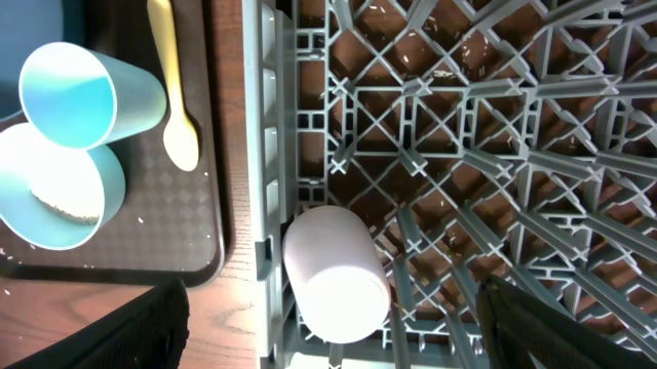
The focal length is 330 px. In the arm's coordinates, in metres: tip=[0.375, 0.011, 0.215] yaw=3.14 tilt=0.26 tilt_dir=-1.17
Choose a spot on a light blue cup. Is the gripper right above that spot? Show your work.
Light blue cup: pixel (92, 97)
Spot straight below the gripper: (351, 177)
Gap right in the image ≈ -0.223 m
Gap up in the image ≈ 0.072 m
Image right, in the arm's axes = (cos(yaw), sin(yaw)) = (cos(3.14), sin(3.14)) = (-1.000, 0.002)
Image up, in the arm's axes = (-sin(yaw), cos(yaw)) = (-0.002, -1.000)
Move = gap right * image right + gap up * image up = -0.223 * (-1.000, 0.002) + 0.072 * (-0.002, -1.000) = (0.223, -0.072) m
Goal = tip + move = (0.375, 0.011) + (0.223, -0.072) = (0.598, -0.061) m
Length of the move = sqrt(0.223^2 + (-0.072)^2) = 0.234 m
Lined up (within 0.02 m)? 0.234 >= 0.02, so no
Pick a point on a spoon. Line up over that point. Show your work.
Spoon: pixel (181, 138)
Spot straight below the gripper: (351, 177)
Gap right in the image ≈ -0.163 m
Gap up in the image ≈ 0.035 m
Image right, in the arm's axes = (cos(yaw), sin(yaw)) = (cos(3.14), sin(3.14)) = (-1.000, 0.002)
Image up, in the arm's axes = (-sin(yaw), cos(yaw)) = (-0.002, -1.000)
Move = gap right * image right + gap up * image up = -0.163 * (-1.000, 0.002) + 0.035 * (-0.002, -1.000) = (0.163, -0.035) m
Goal = tip + move = (0.375, 0.011) + (0.163, -0.035) = (0.538, -0.024) m
Length of the move = sqrt(0.163^2 + (-0.035)^2) = 0.167 m
Lined up before the move (within 0.02 m)? 0.167 >= 0.02, so no
